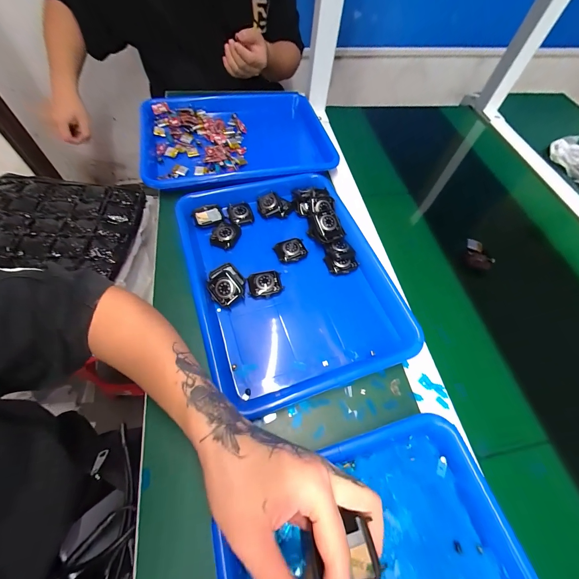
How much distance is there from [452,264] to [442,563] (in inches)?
38.22

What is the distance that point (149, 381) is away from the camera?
0.255 meters

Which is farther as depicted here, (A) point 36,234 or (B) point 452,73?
(B) point 452,73

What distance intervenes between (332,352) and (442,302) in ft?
3.038

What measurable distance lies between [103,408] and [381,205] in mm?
1151

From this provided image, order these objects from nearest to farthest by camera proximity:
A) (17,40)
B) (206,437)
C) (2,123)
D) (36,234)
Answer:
(206,437)
(36,234)
(17,40)
(2,123)

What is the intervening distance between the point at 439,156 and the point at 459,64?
2.003 feet

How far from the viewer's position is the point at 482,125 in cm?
68.2

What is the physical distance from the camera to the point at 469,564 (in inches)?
9.75

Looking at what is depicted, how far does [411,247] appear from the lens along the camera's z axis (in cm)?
109.2

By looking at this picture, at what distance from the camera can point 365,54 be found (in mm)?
1015

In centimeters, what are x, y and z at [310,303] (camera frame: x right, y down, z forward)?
(2.8, 1.9, 38.0)

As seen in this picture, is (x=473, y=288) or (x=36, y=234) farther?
(x=473, y=288)

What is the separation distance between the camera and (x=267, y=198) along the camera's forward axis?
1.465ft

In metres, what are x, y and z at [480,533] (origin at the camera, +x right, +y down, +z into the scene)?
(0.177, 0.226, 0.257)

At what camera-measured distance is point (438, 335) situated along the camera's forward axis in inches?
43.19

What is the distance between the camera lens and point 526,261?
86.6cm

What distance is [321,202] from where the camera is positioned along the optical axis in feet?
1.391

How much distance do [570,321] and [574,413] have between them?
26.6 centimetres

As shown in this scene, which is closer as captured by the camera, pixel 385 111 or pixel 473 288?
pixel 385 111

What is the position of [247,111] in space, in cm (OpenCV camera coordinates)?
(-8.8, -37.1, 57.7)

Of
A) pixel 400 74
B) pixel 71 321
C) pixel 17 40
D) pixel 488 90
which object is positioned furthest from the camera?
pixel 400 74

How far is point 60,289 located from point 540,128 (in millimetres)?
994
